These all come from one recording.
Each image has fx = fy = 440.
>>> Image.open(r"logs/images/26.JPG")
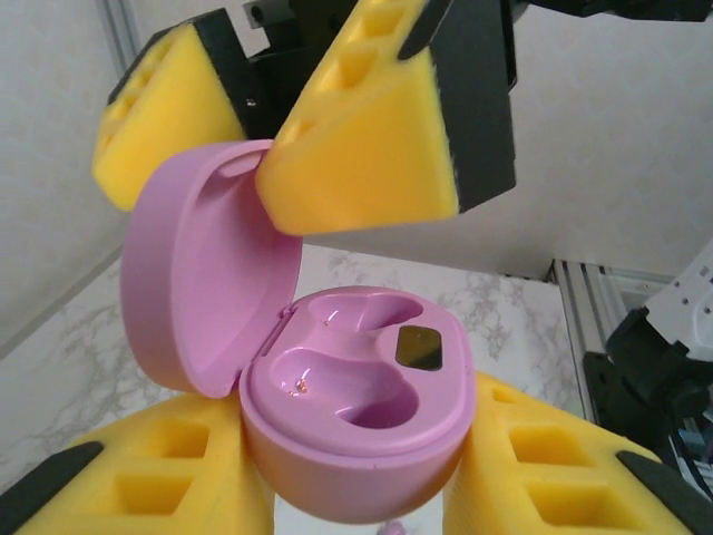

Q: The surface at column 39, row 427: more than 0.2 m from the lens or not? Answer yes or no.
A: Yes.
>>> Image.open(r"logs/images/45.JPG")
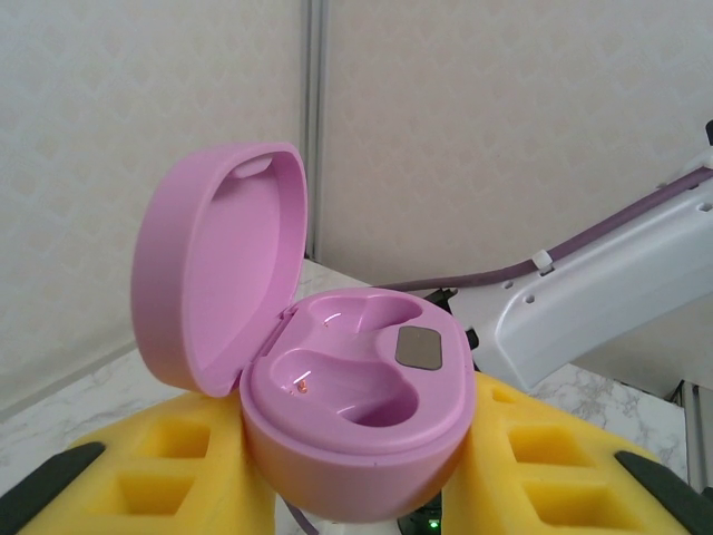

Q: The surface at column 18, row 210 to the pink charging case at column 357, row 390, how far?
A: 0.561 m.
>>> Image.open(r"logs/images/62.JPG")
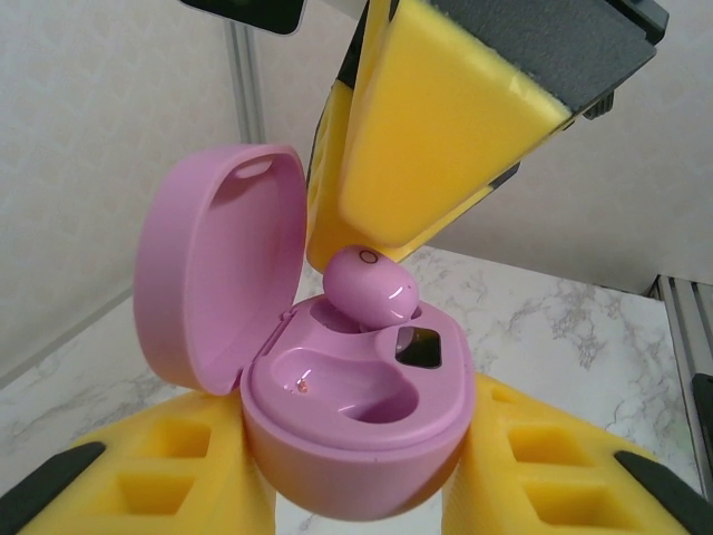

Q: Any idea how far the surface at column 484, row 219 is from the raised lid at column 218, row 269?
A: 0.707 m.
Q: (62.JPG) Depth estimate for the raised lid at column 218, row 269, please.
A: 0.079 m.
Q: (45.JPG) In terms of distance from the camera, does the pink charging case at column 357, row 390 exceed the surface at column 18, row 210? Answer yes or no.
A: No.
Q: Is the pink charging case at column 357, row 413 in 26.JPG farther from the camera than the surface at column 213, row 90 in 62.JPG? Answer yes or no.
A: No.
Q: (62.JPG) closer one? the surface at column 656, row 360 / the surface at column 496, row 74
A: The surface at column 496, row 74.
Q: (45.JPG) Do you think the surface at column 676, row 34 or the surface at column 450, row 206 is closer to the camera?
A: The surface at column 676, row 34.
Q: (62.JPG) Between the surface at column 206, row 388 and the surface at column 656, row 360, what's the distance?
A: 0.609 m.
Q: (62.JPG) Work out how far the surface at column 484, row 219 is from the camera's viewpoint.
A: 0.737 m.
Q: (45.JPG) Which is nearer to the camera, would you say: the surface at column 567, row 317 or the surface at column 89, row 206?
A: The surface at column 567, row 317.
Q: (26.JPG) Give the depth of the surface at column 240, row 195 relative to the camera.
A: 0.085 m.
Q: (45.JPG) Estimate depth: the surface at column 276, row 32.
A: 0.712 m.
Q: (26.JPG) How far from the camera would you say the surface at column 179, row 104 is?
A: 0.138 m.
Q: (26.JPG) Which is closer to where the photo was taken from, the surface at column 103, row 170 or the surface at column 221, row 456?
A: The surface at column 221, row 456.
